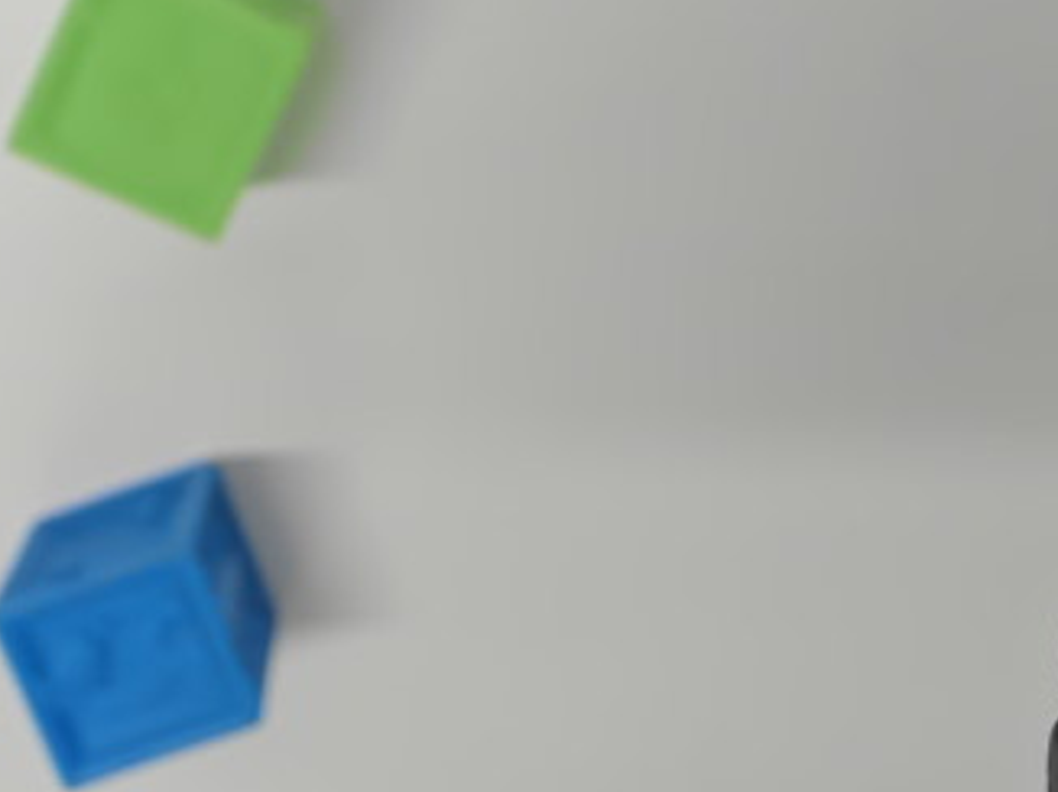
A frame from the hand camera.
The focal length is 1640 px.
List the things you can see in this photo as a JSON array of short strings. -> ["green cube", "blue cube", "light grey surface", "dark object at the right edge"]
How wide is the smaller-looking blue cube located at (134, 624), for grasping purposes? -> A gripper closing on the smaller-looking blue cube located at (134, 624) needs an opening of about 7.3 centimetres.
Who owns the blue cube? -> Can't tell from the photo.
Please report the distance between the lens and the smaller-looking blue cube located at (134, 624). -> The estimated depth of the smaller-looking blue cube located at (134, 624) from the camera is 40.7 centimetres.
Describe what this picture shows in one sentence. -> A blurry view of a green cube and a blue cube on the left side of a plain light grey surface, with a bit of something dark at the lower right edge.
